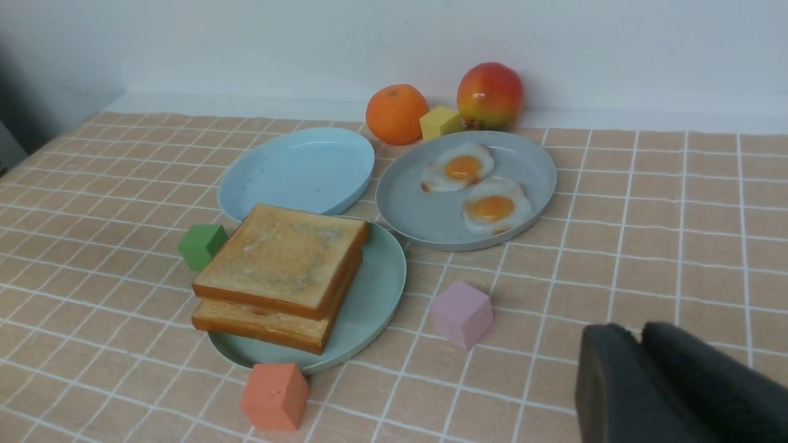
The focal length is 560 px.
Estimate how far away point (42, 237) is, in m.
0.689
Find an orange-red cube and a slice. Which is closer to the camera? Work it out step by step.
Orange-red cube: at (274, 395), depth ≈ 40.9 cm
Slice: at (272, 271), depth ≈ 47.8 cm
Comparison: 40.9 < 47.8
Closer: orange-red cube
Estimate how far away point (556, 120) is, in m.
0.658
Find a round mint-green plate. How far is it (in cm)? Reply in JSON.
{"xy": [370, 303], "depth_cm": 50.0}
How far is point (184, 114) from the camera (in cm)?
86.9
